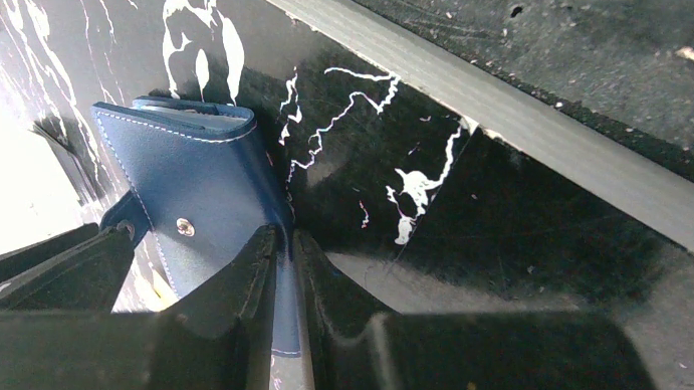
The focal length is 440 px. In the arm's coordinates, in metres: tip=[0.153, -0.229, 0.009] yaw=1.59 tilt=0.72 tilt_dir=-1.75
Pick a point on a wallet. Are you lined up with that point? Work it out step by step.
Wallet: pixel (206, 194)
Spot straight below the gripper: (291, 229)
Gap right in the image: about -0.027 m
Gap up in the image: about 0.011 m
Image right, in the arm's axes = (cos(yaw), sin(yaw)) = (cos(1.59), sin(1.59)) = (-0.019, 1.000)
Image up, in the arm's axes = (-sin(yaw), cos(yaw)) = (-1.000, -0.019)
Move = gap right * image right + gap up * image up = -0.027 * (-0.019, 1.000) + 0.011 * (-1.000, -0.019) = (-0.010, -0.027) m
Goal = tip + move = (0.153, -0.229) + (-0.010, -0.027) = (0.143, -0.256) m
Distance to move = sqrt((-0.010)^2 + (-0.027)^2) = 0.029 m
Lined up (within 0.02 m)? 0.029 >= 0.02, so no
